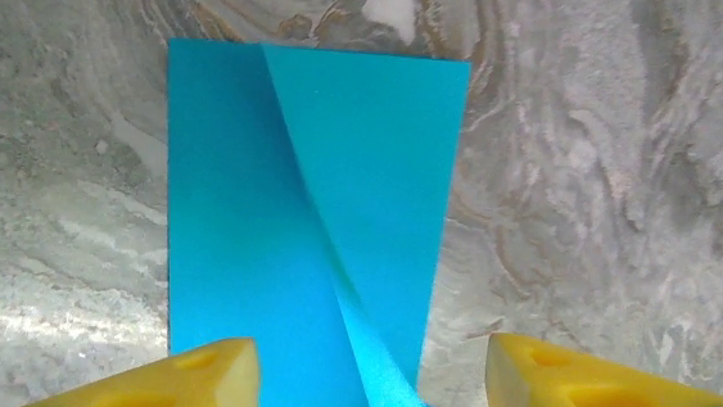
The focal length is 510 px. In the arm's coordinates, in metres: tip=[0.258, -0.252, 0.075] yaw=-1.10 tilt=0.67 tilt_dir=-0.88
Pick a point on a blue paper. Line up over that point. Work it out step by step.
Blue paper: pixel (311, 155)
Spot straight below the gripper: (232, 246)
Offset right in the image ≈ 0.027 m
Offset up in the image ≈ 0.021 m
Image right, in the arm's axes = (cos(yaw), sin(yaw)) = (cos(-1.10), sin(-1.10)) = (0.454, -0.891)
Image up, in the arm's axes = (-sin(yaw), cos(yaw)) = (0.891, 0.454)
Move = offset right × image right + offset up × image up = 0.027 × (0.454, -0.891) + 0.021 × (0.891, 0.454) = (0.031, -0.015) m
Goal = tip + move = (0.258, -0.252) + (0.031, -0.015) = (0.289, -0.267) m
Length of the move = √(0.031² + (-0.015)²) = 0.034 m
Lined up before moving (within 0.02 m)? 0.034 ≥ 0.02, so no
